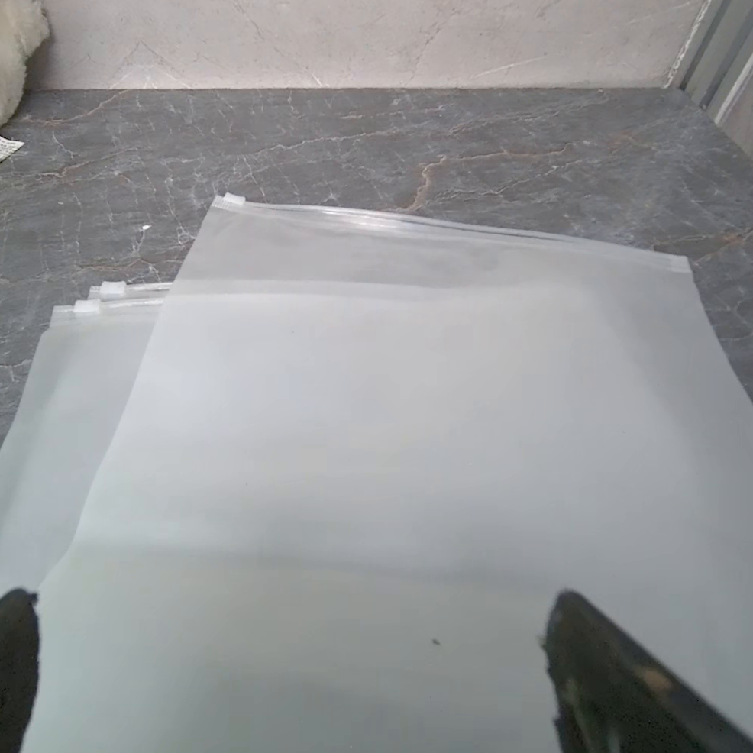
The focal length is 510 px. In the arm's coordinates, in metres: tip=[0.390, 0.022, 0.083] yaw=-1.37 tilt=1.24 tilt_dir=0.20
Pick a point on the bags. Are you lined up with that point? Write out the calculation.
Bags: pixel (386, 416)
Spot straight below the gripper: (302, 696)
Offset right in the picture ~ 0.032 m
Offset up in the picture ~ 0.084 m
Picture right, in the arm's axes = (cos(yaw), sin(yaw)) = (cos(-1.37), sin(-1.37)) = (0.199, -0.980)
Picture up, in the arm's axes = (-sin(yaw), cos(yaw)) = (0.980, 0.199)
Move = offset right * picture right + offset up * picture up = 0.032 * (0.199, -0.980) + 0.084 * (0.980, 0.199) = (0.089, -0.015) m
Goal = tip + move = (0.390, 0.022) + (0.089, -0.015) = (0.479, 0.007) m
Length of the move = sqrt(0.089**2 + (-0.015)**2) = 0.090 m
Lined up (within 0.02 m)? 0.090 >= 0.02, so no
